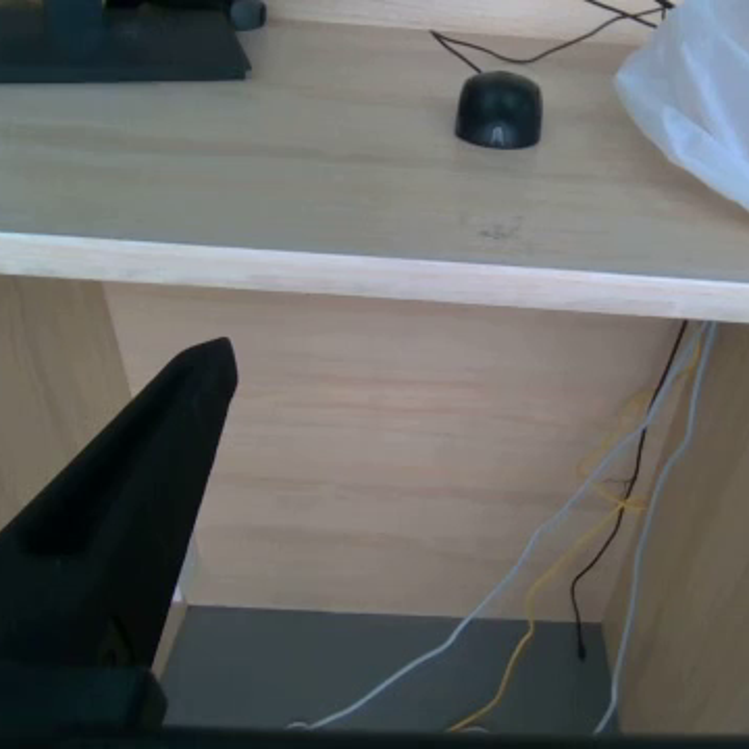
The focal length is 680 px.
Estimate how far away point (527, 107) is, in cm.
37.1
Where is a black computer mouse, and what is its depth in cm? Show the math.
Location: (500, 111)
Endpoints: (458, 110), (541, 110)
Apparent size = 541 - 458 = 83 px
Physical size ≈ 4.6 cm
Distance from the camera = focal length × physical size / apparent size = 680 × 4.6 / 83 = 37.7 cm
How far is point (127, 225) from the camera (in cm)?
25.5
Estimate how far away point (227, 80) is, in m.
0.43
